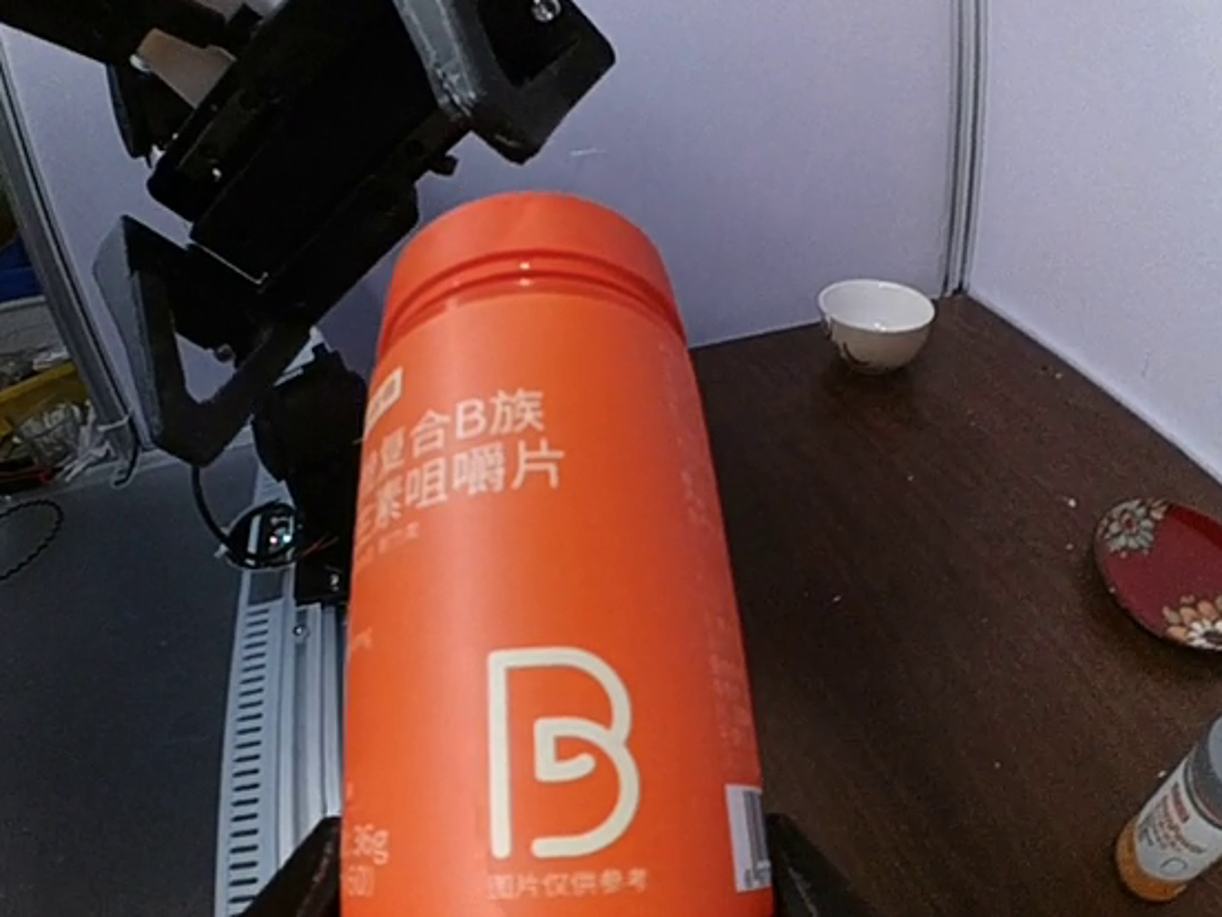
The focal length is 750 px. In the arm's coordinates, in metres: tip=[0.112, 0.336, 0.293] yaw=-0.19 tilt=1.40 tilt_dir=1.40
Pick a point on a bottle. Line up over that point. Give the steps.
Bottle: pixel (556, 822)
Going straight down, the gripper lands at: (556, 855)
Error right in the image ≈ 0.004 m
Error up in the image ≈ -0.012 m (measured in the arm's xy plane; from this camera angle, the point appears above the landing spot)
Image right, in the arm's axes = (cos(yaw), sin(yaw)) = (cos(-0.19), sin(-0.19)) = (0.982, -0.189)
Image up, in the arm's axes = (-sin(yaw), cos(yaw)) = (0.189, 0.982)
Move = error right * image right + error up * image up = 0.004 * (0.982, -0.189) + (-0.012) * (0.189, 0.982) = (0.002, -0.013) m
Goal = tip + move = (0.112, 0.336) + (0.002, -0.013) = (0.114, 0.323) m
Length of the move = sqrt(0.002^2 + (-0.013)^2) = 0.013 m
Lined up before the move (within 0.02 m)? 0.013 < 0.02, so yes
